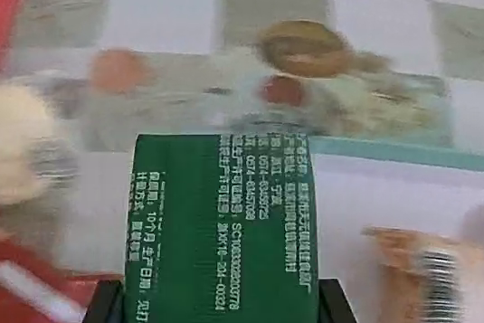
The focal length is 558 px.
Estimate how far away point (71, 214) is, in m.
0.263
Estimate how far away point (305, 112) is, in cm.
29.1
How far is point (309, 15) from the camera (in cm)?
32.0
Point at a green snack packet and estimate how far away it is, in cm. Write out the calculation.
Location: (221, 301)
Endpoints: (123, 297), (316, 295)
Size in the image = sqrt((316 - 123)**2 + (297 - 295)**2) = 193 px
True size ~ 3.9 cm
Depth = focal length * true size / size in the image = 558 * 3.9 / 193 = 11.3 cm
